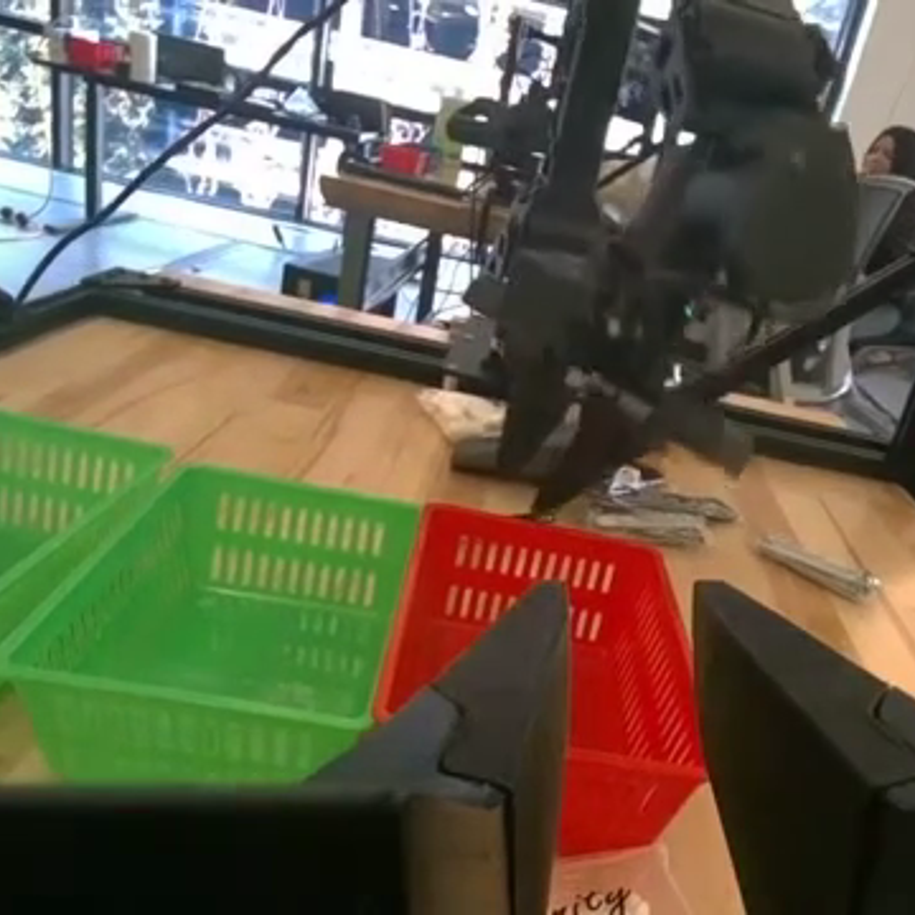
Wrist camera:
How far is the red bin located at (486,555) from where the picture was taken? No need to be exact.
39 cm.
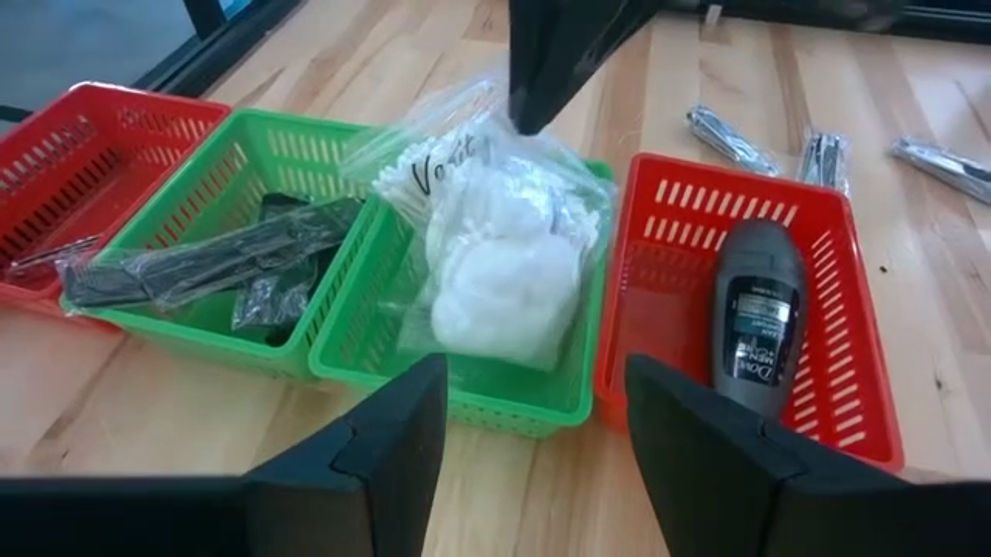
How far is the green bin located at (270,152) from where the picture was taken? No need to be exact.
32 cm.
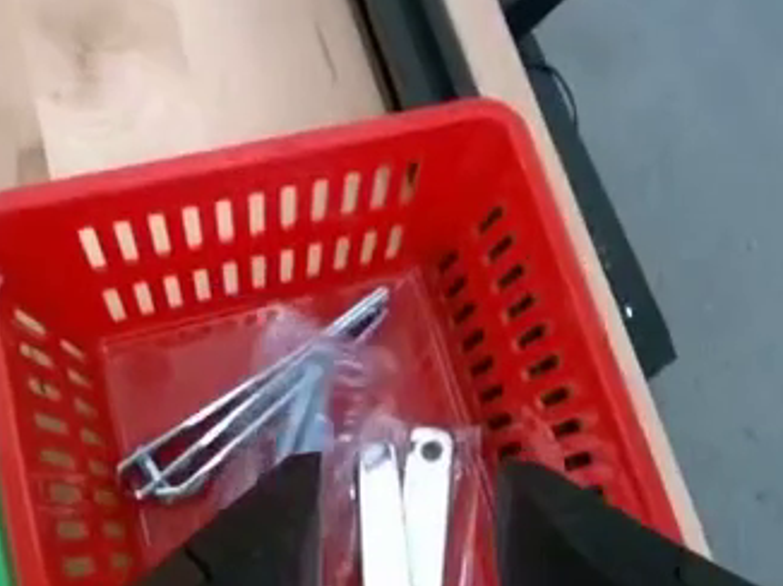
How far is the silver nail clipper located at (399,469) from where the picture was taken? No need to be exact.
19 cm.
